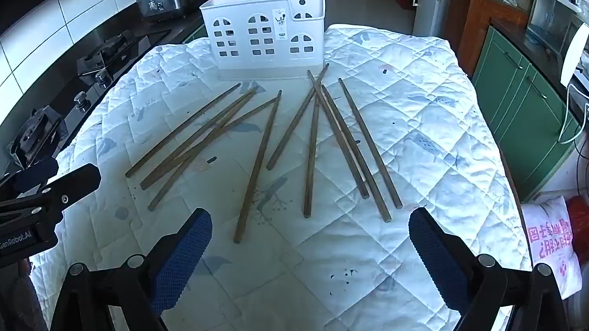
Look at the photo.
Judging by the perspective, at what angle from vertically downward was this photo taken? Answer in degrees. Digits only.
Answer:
37
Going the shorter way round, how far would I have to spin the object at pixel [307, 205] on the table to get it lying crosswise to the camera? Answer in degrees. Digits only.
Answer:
84
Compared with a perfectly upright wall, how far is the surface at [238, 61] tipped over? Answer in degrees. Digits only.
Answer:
3
